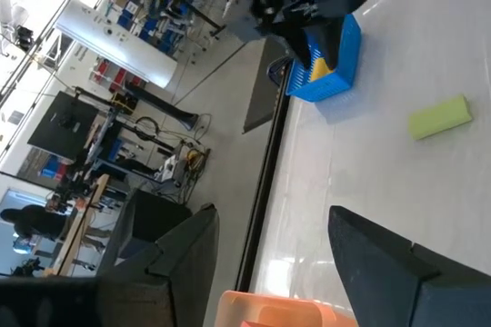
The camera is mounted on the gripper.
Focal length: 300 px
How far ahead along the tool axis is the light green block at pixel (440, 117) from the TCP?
22.8 cm.
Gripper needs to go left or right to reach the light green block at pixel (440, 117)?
Right.
